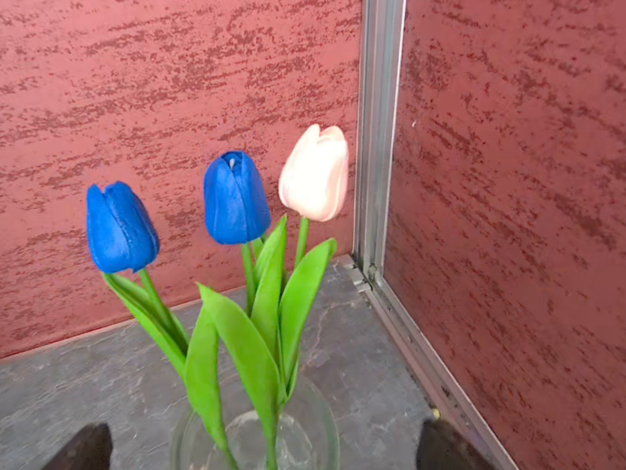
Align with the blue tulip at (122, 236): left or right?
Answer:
The answer is left.
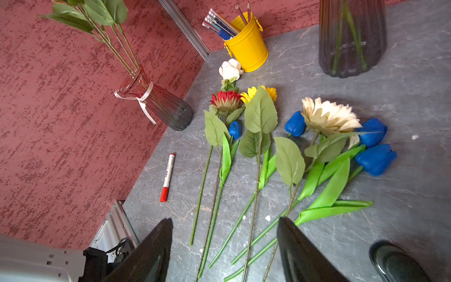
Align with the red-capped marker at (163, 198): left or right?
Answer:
The answer is left.
